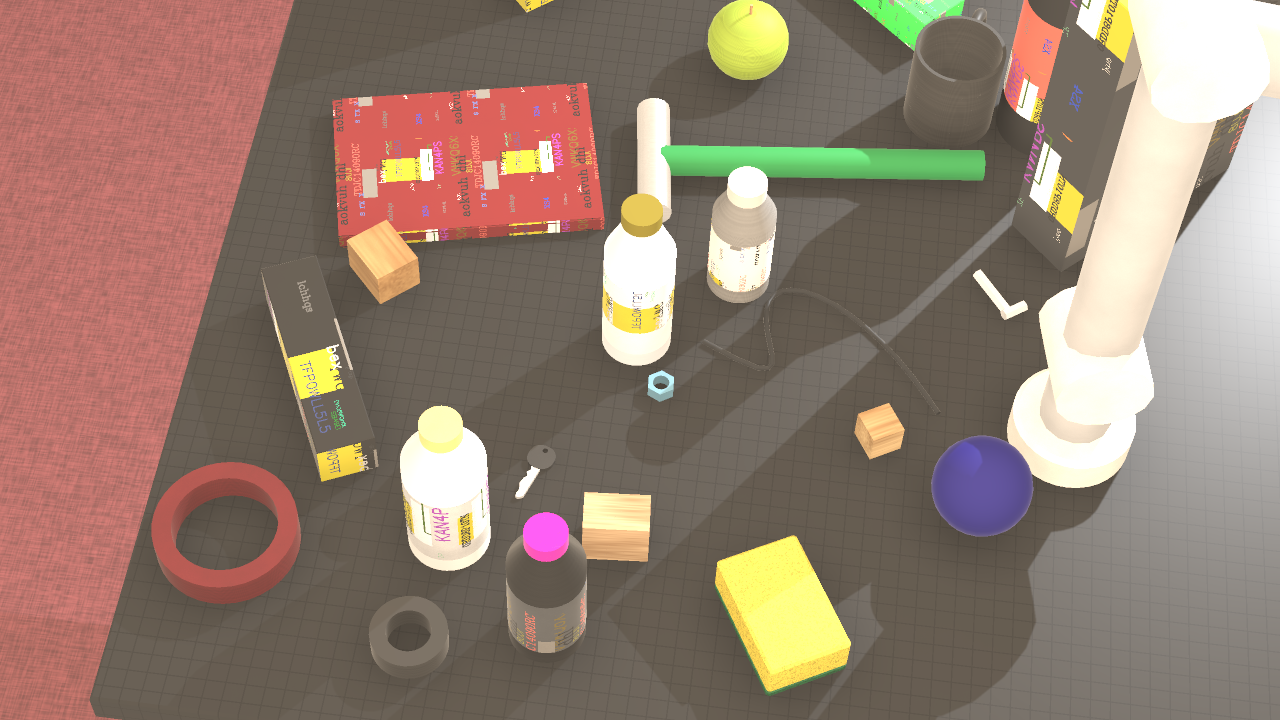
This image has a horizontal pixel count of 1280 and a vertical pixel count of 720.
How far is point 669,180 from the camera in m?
1.795

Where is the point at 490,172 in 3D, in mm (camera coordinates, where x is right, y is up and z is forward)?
(-120, 151, 1801)

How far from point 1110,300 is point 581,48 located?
1.918 ft

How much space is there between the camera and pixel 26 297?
282.4cm

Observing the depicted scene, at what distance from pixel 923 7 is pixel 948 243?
0.738 feet

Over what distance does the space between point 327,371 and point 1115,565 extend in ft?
1.948

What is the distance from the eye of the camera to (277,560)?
1582mm

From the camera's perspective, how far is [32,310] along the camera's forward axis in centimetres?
281.2

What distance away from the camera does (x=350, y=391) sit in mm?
1645

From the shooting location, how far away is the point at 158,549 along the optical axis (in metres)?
1.584

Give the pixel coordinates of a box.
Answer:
[319, 369]

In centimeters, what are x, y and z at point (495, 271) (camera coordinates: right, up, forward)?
(-11.4, 7.0, 176.2)

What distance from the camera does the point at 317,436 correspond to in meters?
1.621

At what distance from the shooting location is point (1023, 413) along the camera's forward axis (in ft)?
5.438

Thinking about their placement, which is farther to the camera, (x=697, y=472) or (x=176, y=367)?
(x=176, y=367)

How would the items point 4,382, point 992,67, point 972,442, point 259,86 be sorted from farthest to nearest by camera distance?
1. point 259,86
2. point 4,382
3. point 992,67
4. point 972,442

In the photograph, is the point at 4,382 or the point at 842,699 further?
the point at 4,382

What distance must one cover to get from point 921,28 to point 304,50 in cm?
52.0
